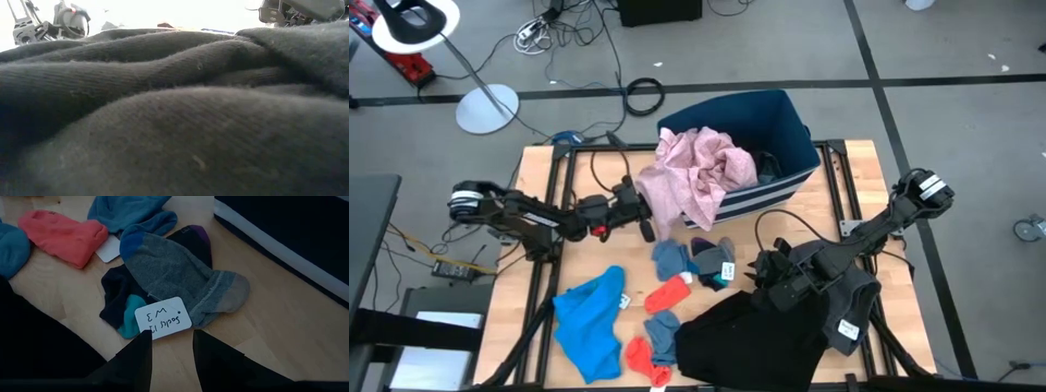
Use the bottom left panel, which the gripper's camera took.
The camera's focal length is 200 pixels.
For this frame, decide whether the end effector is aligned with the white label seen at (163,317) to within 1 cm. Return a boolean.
False
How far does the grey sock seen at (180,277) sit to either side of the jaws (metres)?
0.018 right
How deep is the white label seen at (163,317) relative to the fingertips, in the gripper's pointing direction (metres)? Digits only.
0.088
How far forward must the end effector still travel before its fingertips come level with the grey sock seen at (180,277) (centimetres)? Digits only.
12.1
